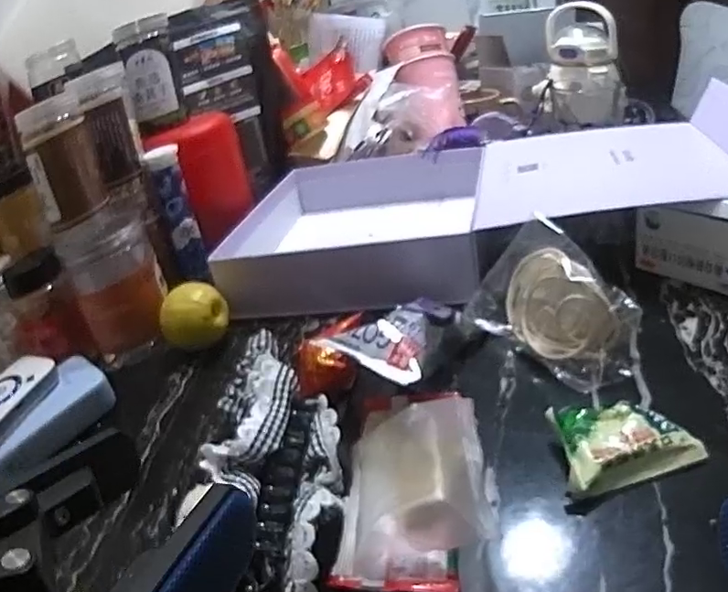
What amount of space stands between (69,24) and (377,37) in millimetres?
426

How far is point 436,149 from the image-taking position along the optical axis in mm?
587

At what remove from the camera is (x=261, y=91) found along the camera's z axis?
0.615m

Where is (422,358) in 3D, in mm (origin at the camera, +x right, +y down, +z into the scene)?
(31, 33, 299)

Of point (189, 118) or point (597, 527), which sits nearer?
point (597, 527)

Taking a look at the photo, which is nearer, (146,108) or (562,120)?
(146,108)

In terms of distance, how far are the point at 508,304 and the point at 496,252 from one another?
57 mm

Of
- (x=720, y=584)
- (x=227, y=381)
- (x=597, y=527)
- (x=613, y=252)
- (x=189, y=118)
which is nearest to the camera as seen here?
(x=720, y=584)

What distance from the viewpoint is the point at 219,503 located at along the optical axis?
10.3cm

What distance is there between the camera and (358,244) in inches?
16.46

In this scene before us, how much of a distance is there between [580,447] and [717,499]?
0.075 metres

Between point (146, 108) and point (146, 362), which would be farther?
point (146, 108)

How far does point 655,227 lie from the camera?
0.381 metres

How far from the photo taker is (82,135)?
409mm

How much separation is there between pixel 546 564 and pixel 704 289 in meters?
0.263

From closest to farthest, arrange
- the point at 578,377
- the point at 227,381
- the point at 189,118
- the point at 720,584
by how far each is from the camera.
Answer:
the point at 720,584 < the point at 578,377 < the point at 227,381 < the point at 189,118

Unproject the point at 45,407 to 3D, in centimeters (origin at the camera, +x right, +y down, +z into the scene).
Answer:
(-24.7, 7.8, 37.4)

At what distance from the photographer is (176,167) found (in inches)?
19.00

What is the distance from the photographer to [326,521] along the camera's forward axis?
274 mm

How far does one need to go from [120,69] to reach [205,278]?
0.213m

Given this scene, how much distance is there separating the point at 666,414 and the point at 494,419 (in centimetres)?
9.9

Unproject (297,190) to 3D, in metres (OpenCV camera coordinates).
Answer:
(-0.079, -0.120, 0.642)

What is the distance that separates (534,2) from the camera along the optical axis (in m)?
0.901
